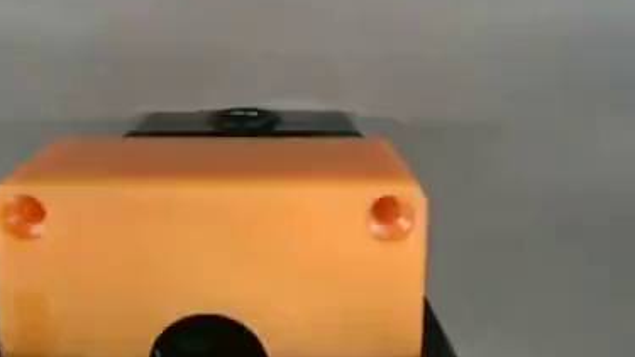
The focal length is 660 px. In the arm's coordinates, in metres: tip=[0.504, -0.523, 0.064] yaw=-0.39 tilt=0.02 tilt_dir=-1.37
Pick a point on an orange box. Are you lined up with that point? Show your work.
Orange box: at (293, 237)
Spot straight below the gripper: (225, 311)
Offset right in the image ≈ 0.015 m
Offset up in the image ≈ 0.033 m
Image right, in the arm's axes = (cos(yaw), sin(yaw)) = (cos(-0.39), sin(-0.39)) = (0.925, -0.380)
Image up, in the arm's axes = (-sin(yaw), cos(yaw)) = (0.380, 0.925)
Move = offset right × image right + offset up × image up = 0.015 × (0.925, -0.380) + 0.033 × (0.380, 0.925) = (0.026, 0.025) m
New position = tip + move = (0.504, -0.523) + (0.026, 0.025) = (0.530, -0.498) m
Length of the move = √(0.026² + 0.025²) = 0.036 m
Lined up (within 0.02 m)? 0.036 ≥ 0.02, so no
